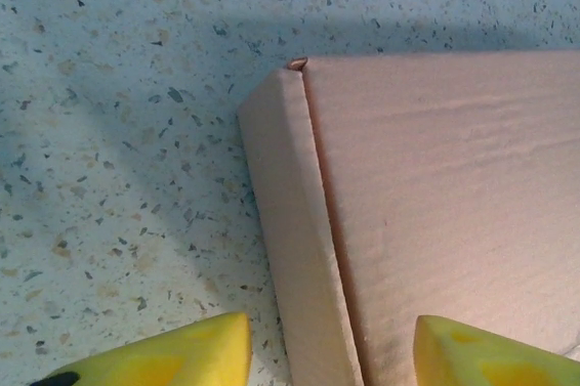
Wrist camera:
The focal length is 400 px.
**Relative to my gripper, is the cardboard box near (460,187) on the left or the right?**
Right.

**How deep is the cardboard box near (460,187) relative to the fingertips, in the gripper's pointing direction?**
3.6 centimeters.

